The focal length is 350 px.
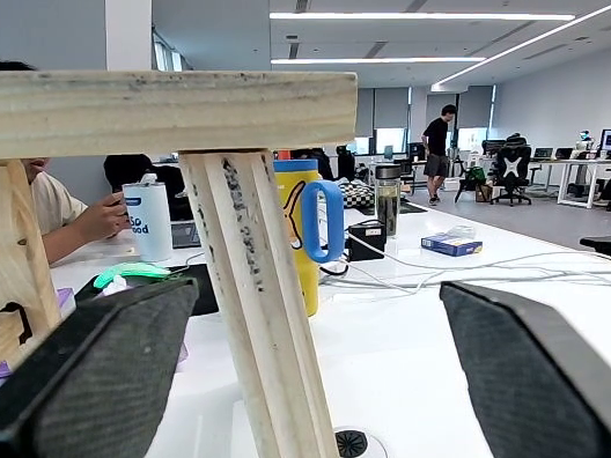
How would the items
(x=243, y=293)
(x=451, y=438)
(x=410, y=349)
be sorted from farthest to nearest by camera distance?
1. (x=410, y=349)
2. (x=451, y=438)
3. (x=243, y=293)

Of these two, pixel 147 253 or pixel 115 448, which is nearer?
pixel 115 448

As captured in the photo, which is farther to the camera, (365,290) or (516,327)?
(365,290)

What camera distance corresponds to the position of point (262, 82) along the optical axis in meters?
0.125

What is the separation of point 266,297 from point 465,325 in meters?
0.083

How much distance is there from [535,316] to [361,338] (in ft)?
1.173

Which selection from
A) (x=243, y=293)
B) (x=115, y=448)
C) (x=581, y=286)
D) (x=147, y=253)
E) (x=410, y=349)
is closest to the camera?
(x=115, y=448)

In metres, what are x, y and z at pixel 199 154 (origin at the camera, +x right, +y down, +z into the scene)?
(-0.040, -0.028, 0.139)

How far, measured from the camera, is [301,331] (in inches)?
5.76

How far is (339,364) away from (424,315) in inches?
6.49

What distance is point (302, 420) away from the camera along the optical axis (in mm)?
145

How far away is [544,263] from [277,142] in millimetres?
681

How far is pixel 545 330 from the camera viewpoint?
0.196ft

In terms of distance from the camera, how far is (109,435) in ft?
0.195

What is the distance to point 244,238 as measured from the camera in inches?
5.56

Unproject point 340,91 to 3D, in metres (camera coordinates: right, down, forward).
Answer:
(0.013, -0.049, 0.132)

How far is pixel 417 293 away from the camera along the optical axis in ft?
1.744

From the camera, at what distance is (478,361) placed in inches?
2.93

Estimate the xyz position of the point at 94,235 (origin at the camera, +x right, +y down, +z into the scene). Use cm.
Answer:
(-46.1, 1.6, 78.0)

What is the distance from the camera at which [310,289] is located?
1.507 ft

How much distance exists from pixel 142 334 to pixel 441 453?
247mm

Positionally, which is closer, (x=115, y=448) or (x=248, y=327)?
(x=115, y=448)

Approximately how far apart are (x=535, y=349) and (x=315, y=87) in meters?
0.106
